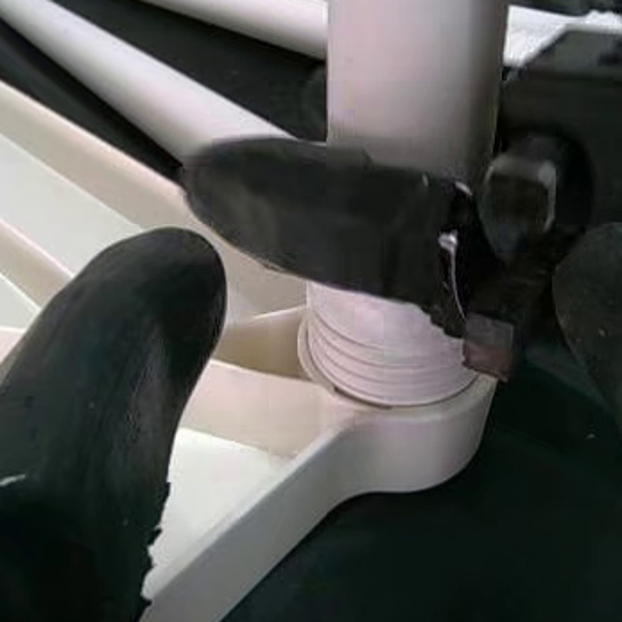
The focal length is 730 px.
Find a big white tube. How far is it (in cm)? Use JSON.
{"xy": [172, 108], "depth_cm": 26.9}
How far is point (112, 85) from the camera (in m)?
0.301
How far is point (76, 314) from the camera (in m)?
0.072
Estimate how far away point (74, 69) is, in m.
0.335
